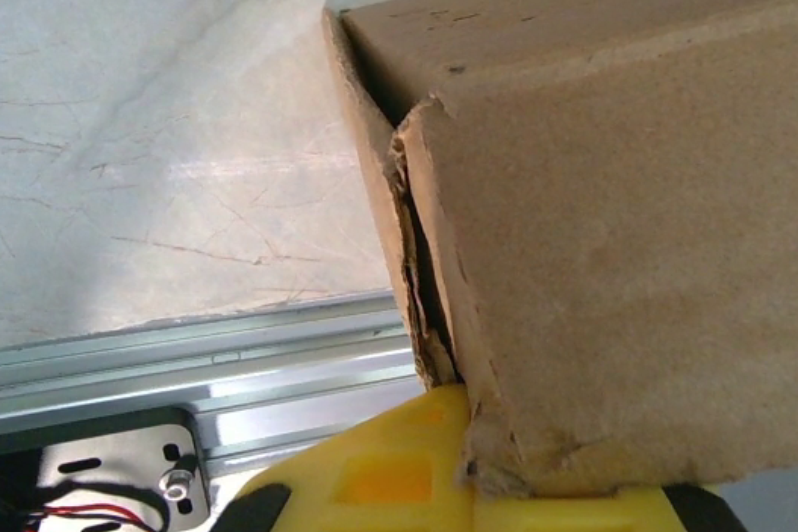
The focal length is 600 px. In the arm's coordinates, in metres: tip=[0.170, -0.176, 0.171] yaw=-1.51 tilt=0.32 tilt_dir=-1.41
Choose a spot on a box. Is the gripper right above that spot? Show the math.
Box: pixel (663, 167)
Going straight down, the gripper lands at: (339, 126)
Offset right in the image ≈ 0.019 m
Offset up in the image ≈ 0.044 m (as if seen from straight overhead; perspective puts the point's pixel below the landing spot)
Image right, in the arm's axes = (cos(yaw), sin(yaw)) = (cos(-1.51), sin(-1.51)) = (0.061, -0.998)
Image up, in the arm's axes = (-sin(yaw), cos(yaw)) = (0.998, 0.061)
Move = offset right × image right + offset up × image up = 0.019 × (0.061, -0.998) + 0.044 × (0.998, 0.061) = (0.045, -0.016) m
Target = tip + move = (0.170, -0.176) + (0.045, -0.016) = (0.215, -0.192) m
Length of the move = √(0.045² + (-0.016)²) = 0.048 m
Lined up (within 0.02 m)? 0.048 ≥ 0.02, so no
